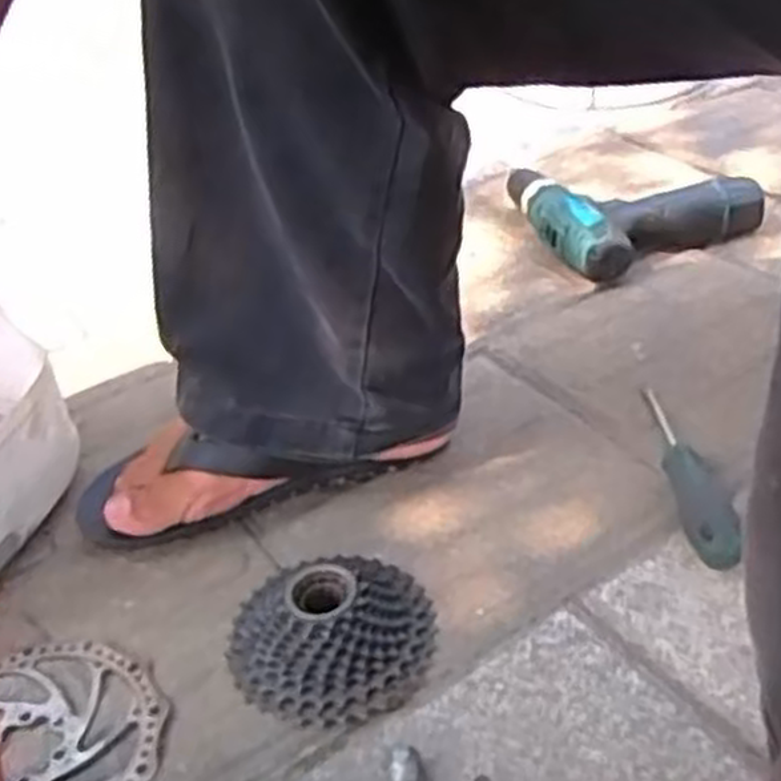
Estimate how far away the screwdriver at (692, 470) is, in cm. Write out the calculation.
Edges: (653, 392), (707, 566)
Physical span parallel to the image plane ≈ 12.4 cm
Span in pixels = √((707 − 653)² + (566 − 392)²) = 182 px
Focal length ≈ 1010 px
Distance from the camera = focal length × physical span / span in pixels = 1010 × 12.4 / 182 = 68.8 cm
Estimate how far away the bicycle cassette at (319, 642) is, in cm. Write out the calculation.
Edges: (228, 640), (437, 640)
Physical span parallel to the image plane ≈ 12.5 cm
Span in pixels = 437 − 228 = 209 px
Distance from the camera = focal length × physical span / span in pixels = 1010 × 12.5 / 209 = 60.4 cm
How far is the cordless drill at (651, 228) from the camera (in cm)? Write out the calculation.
Edges: (512, 203), (765, 211)
Physical span parallel to the image plane ≈ 24.0 cm
Span in pixels = √((765 − 512)² + (211 − 203)²) = 253 px
Distance from the camera = focal length × physical span / span in pixels = 1010 × 24.0 / 253 = 95.8 cm
